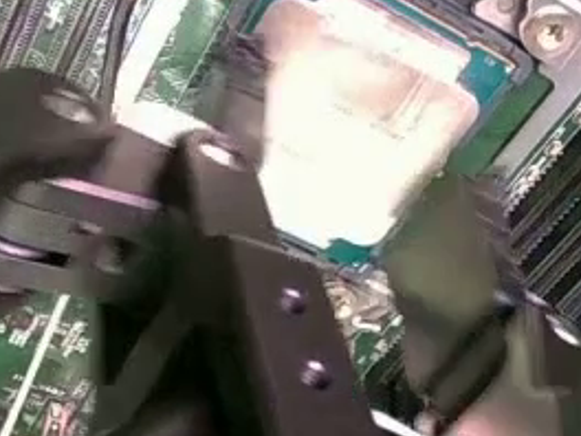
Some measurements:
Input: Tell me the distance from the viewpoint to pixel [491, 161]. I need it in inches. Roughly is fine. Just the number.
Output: 7
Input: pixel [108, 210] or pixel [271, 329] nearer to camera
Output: pixel [271, 329]
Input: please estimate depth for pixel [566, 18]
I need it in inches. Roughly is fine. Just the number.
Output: 6
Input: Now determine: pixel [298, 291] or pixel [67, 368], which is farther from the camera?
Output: pixel [67, 368]
